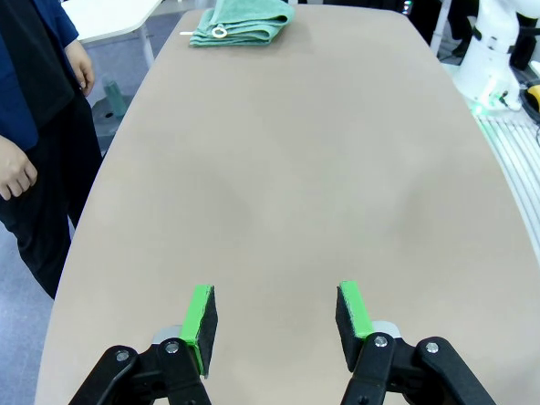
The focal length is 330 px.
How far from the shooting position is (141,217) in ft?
1.266

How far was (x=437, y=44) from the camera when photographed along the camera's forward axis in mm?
1746

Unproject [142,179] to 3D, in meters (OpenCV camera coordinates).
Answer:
(-0.171, -0.032, 0.423)

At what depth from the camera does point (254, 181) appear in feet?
1.353

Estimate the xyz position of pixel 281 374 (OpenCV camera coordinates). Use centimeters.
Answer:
(1.0, 15.8, 27.6)

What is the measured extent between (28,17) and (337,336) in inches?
28.33

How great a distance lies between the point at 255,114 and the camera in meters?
0.491

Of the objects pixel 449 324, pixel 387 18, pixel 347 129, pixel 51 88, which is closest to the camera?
pixel 449 324

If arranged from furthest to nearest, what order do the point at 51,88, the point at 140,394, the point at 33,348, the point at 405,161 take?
the point at 33,348 → the point at 51,88 → the point at 405,161 → the point at 140,394

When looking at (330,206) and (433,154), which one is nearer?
(330,206)

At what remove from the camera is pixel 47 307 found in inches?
46.87

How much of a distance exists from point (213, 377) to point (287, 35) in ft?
2.157

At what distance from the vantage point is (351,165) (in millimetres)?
424

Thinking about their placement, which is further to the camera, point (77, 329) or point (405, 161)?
point (405, 161)

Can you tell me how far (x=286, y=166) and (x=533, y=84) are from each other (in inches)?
37.62

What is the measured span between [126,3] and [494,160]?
1.172 meters

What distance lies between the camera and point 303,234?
0.365 m

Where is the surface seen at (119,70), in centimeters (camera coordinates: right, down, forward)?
(-120.3, -105.3, 231.0)

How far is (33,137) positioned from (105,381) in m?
0.642

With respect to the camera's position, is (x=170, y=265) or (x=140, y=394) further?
(x=170, y=265)

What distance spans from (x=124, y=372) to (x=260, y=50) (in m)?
0.639

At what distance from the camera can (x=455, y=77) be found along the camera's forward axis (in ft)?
2.487

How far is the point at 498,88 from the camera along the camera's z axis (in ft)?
2.199
